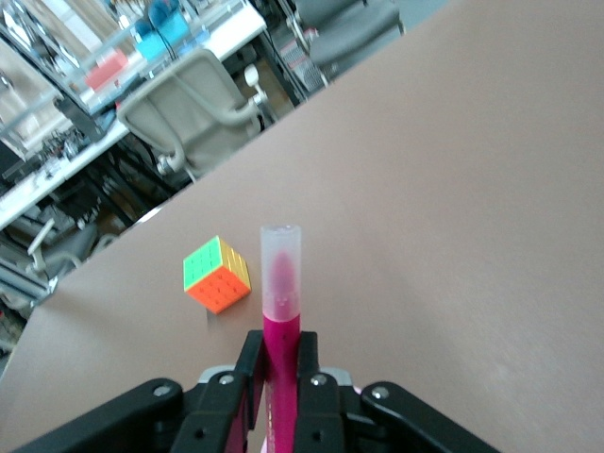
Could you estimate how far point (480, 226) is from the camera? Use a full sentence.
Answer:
Measured from the camera, point (480, 226) is 35.1 centimeters away.
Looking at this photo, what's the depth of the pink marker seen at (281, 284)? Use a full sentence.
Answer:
The camera sees the pink marker seen at (281, 284) at a depth of 13.3 centimeters.
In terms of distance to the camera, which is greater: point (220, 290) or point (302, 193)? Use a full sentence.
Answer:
Between point (220, 290) and point (302, 193), the more distant from the lens is point (302, 193).
